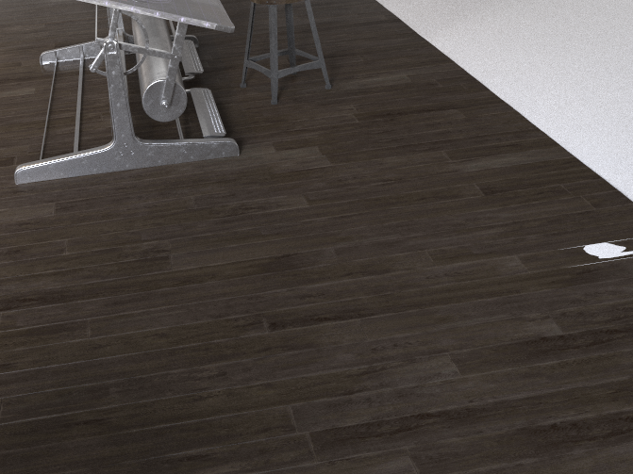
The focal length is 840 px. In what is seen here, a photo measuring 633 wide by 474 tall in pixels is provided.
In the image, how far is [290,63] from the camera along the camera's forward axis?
459 centimetres

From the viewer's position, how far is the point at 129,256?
296 cm

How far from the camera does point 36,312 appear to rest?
2669 millimetres

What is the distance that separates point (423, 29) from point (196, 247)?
9.36ft

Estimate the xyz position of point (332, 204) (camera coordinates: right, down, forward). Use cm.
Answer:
(6, -13, 325)

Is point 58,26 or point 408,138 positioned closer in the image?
point 408,138

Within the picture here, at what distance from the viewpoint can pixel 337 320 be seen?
102 inches

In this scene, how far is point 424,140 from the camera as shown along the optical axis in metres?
3.75

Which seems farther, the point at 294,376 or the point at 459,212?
the point at 459,212

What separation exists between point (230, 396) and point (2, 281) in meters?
1.05

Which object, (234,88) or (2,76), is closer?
(234,88)

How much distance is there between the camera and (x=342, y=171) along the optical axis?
3500 mm

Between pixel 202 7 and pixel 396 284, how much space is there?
1.49 meters

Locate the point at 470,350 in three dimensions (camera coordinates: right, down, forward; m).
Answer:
(0.44, 0.32, 2.45)

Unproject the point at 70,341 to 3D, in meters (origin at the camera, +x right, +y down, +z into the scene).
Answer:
(-0.75, 0.32, 2.53)

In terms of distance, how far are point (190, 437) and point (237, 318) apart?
53 centimetres

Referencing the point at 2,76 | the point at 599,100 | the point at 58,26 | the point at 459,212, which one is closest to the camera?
the point at 459,212

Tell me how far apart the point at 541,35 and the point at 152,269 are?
3174 millimetres

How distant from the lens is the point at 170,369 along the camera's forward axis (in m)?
2.40

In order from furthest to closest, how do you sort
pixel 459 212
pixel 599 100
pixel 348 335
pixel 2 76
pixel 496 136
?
1. pixel 2 76
2. pixel 599 100
3. pixel 496 136
4. pixel 459 212
5. pixel 348 335

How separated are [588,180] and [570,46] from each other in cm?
176

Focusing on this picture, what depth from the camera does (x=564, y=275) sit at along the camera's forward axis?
109 inches

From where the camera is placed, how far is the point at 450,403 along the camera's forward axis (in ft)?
7.42
